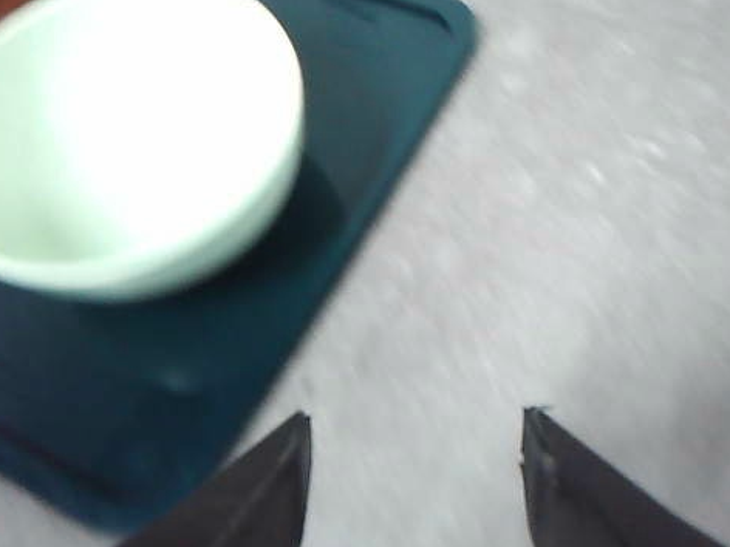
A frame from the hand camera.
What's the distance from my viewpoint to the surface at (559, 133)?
293 mm
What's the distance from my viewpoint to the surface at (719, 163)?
277 mm
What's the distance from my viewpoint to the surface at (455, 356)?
258 mm
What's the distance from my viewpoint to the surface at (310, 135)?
306 mm
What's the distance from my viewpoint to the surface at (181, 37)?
285 mm
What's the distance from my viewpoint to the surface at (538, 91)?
304 mm
